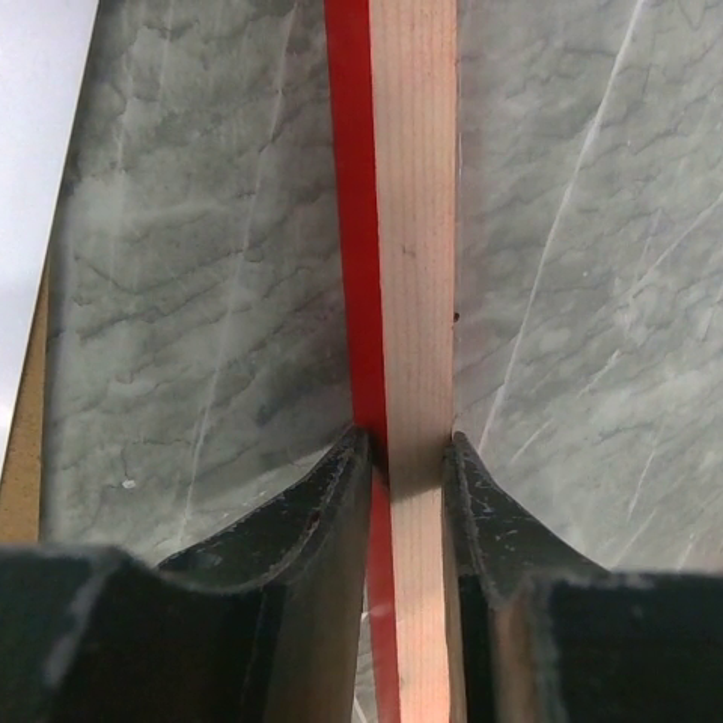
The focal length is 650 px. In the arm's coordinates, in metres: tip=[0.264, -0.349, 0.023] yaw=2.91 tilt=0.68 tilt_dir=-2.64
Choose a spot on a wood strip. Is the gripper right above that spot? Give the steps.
Wood strip: at (17, 508)
Going straight down, the gripper lands at: (408, 441)
Error right in the image ≈ -0.077 m
Error up in the image ≈ 0.001 m
Image right, in the arm's axes = (cos(yaw), sin(yaw)) = (cos(2.91), sin(2.91)) = (-0.973, 0.230)
Image up, in the arm's axes = (-sin(yaw), cos(yaw)) = (-0.230, -0.973)
Move = error right * image right + error up * image up = -0.077 * (-0.973, 0.230) + 0.001 * (-0.230, -0.973) = (0.075, -0.019) m
New position = tip + move = (0.264, -0.349) + (0.075, -0.019) = (0.339, -0.368) m
Length of the move = sqrt(0.075^2 + (-0.019)^2) = 0.077 m
Lined up (within 0.02 m)? 0.077 >= 0.02, so no
